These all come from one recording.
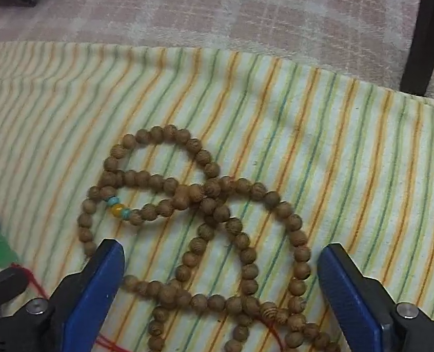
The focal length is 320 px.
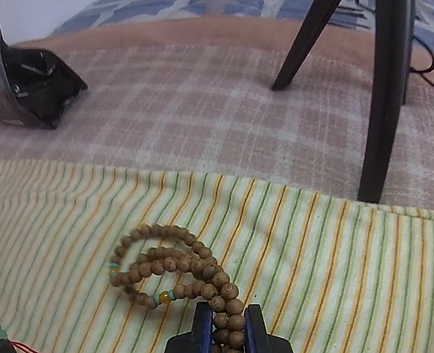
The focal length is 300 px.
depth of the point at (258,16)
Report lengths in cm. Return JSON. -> {"estimate_cm": 38.1}
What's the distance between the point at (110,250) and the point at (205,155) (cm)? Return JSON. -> {"estimate_cm": 8.8}
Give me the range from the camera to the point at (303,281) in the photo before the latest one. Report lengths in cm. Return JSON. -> {"estimate_cm": 11.2}
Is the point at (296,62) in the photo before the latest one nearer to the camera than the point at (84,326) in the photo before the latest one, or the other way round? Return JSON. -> {"estimate": "point at (84,326) in the photo before the latest one"}
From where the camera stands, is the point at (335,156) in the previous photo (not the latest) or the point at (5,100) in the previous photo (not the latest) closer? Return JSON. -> {"estimate": "point at (335,156) in the previous photo (not the latest)"}
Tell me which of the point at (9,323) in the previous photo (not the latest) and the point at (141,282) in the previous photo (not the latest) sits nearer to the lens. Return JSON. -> {"estimate": "point at (9,323) in the previous photo (not the latest)"}
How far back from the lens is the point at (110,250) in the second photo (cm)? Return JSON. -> {"estimate_cm": 16.6}
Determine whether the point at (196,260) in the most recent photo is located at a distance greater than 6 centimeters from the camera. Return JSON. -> {"estimate": true}
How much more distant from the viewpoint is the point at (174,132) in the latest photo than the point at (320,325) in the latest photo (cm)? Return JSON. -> {"estimate_cm": 9.7}
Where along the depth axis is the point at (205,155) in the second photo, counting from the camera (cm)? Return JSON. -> {"estimate_cm": 20.4}
